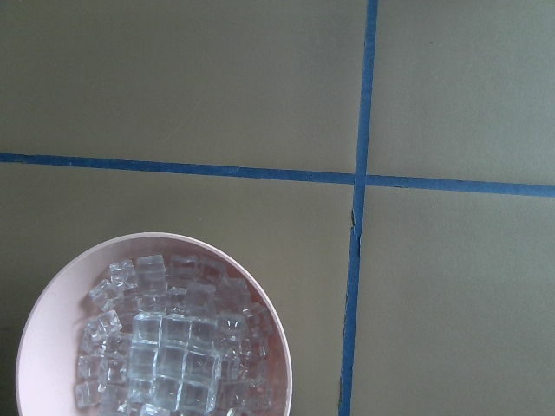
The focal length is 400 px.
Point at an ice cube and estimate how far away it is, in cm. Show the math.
Location: (88, 392)
Endpoints: (76, 396), (99, 392)
Span in pixels = sqrt((99 - 76)^2 + (396 - 392)^2) = 23 px
True span: about 2.0 cm
Depth = focal length * true span / span in pixels = 400 * 2.0 / 23 = 34.8 cm
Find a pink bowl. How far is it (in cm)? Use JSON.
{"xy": [47, 357], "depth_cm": 31.6}
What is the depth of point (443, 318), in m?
0.357
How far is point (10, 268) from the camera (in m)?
0.406
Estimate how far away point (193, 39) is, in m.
0.406
